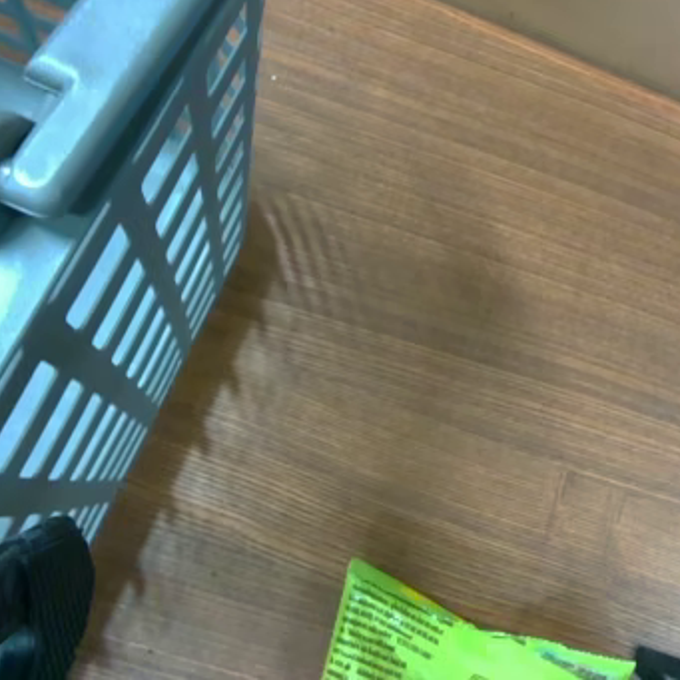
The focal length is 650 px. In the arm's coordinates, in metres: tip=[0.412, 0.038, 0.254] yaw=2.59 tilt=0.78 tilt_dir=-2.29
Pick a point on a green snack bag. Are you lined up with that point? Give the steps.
Green snack bag: pixel (399, 641)
Where the gripper would land if lowered vertically: (336, 537)
Gap right in the picture ≈ 0.031 m
Gap up in the picture ≈ -0.047 m
Picture right, in the arm's axes = (cos(yaw), sin(yaw)) = (cos(2.59), sin(2.59)) = (-0.852, 0.524)
Picture up, in the arm's axes = (-sin(yaw), cos(yaw)) = (-0.524, -0.852)
Move = gap right · picture right + gap up · picture up = 0.031 · (-0.852, 0.524) + (-0.047) · (-0.524, -0.852) = (-0.002, 0.056) m
New position = tip + move = (0.412, 0.038) + (-0.002, 0.056) = (0.410, 0.094) m
Distance to move = √((-0.002)² + 0.056²) = 0.056 m
Lined up (within 0.02 m)? 0.056 ≥ 0.02, so no
